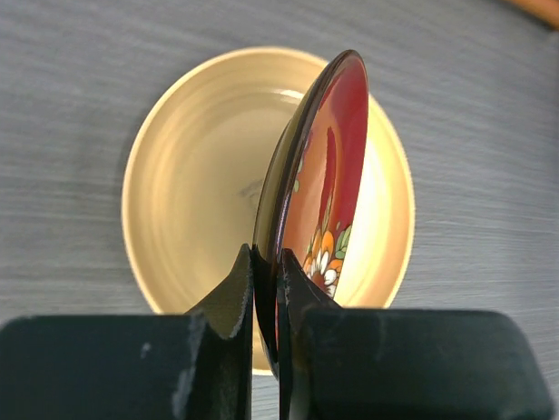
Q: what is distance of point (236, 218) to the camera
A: The picture puts point (236, 218) at a depth of 22.7 cm.
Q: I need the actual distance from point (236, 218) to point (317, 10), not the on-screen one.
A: Measured point to point, point (236, 218) and point (317, 10) are 16.8 cm apart.
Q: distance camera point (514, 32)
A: Relative to the camera, point (514, 32) sits at a depth of 37.8 cm.
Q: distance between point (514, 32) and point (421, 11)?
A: The segment joining point (514, 32) and point (421, 11) has a length of 13.9 cm.
